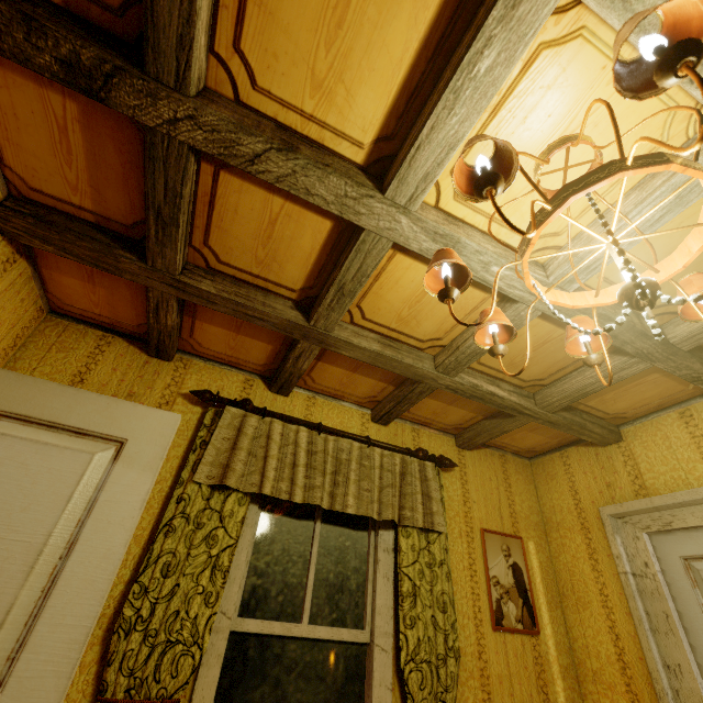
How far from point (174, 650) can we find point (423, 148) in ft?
7.70

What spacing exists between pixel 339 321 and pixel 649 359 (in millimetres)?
1724

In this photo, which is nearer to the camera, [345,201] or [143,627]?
[345,201]

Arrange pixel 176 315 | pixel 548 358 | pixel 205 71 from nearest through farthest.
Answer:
1. pixel 205 71
2. pixel 176 315
3. pixel 548 358

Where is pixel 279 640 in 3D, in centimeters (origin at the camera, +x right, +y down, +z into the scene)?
(-40, 162, 196)

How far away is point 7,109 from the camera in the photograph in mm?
1321

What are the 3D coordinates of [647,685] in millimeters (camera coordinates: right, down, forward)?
(1809, 2044, 2148)

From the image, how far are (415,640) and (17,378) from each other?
2381 mm

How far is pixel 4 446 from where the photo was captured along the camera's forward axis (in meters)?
1.16

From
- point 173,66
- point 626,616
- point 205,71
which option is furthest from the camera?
point 626,616

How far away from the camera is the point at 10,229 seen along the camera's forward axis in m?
1.61

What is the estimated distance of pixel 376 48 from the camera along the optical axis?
1087 mm

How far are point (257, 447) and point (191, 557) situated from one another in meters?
0.65

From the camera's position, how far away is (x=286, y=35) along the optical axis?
108 centimetres

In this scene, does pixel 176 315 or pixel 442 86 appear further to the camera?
pixel 176 315

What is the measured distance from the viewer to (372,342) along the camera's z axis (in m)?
2.12

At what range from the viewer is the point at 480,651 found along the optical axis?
2299 millimetres

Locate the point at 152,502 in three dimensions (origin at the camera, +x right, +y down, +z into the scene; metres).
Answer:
(-1.11, 0.84, 1.96)

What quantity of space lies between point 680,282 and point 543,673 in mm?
2724

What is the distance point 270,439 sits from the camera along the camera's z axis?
2.25 meters

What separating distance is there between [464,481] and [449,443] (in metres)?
0.33

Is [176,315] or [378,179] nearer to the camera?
[378,179]

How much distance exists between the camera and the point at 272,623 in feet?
6.42
